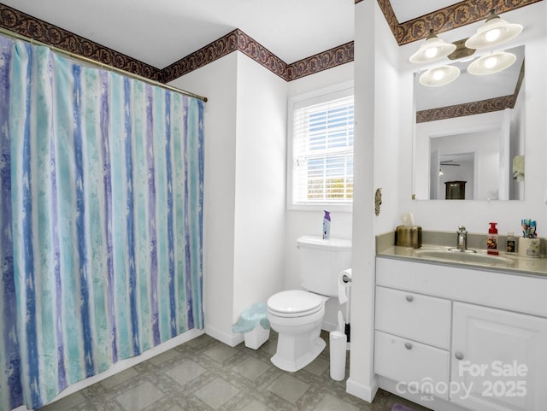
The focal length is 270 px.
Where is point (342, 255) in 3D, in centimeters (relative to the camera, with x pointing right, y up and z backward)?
(53, -39, -207)

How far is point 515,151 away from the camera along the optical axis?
1619 millimetres

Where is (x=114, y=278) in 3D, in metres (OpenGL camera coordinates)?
(-1.07, -0.49, -1.80)

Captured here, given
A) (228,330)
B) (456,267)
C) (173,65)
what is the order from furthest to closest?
(173,65) > (228,330) > (456,267)

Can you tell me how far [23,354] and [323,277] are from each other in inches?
73.5

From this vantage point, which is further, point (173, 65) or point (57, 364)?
point (173, 65)

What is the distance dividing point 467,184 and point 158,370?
2445 mm

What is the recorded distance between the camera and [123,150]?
1.86 meters

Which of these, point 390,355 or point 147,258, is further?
point 147,258

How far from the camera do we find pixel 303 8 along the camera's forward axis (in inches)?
72.4

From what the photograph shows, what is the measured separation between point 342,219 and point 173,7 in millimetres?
2019

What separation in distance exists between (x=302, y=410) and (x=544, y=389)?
1.12 meters

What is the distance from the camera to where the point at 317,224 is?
2.45 metres

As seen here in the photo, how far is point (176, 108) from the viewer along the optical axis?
2.15 m

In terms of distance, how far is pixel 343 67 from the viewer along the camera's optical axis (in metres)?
2.29

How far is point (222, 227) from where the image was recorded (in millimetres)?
2209

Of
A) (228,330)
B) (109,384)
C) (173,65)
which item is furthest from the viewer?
(173,65)

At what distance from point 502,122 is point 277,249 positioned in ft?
6.27

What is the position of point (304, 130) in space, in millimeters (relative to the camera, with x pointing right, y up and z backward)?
(298, 719, -2555)

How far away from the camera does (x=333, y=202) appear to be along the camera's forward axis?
2.38 meters

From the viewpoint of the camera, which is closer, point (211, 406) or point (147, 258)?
point (211, 406)

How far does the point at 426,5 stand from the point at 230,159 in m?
1.68

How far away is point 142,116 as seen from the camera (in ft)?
6.41
